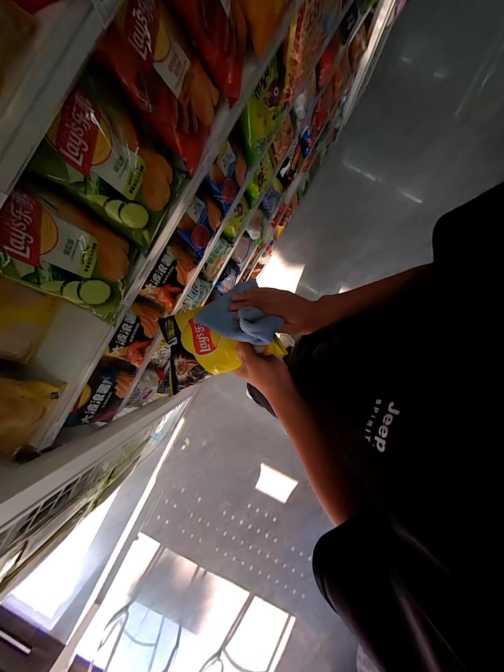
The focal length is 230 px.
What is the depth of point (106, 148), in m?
0.320
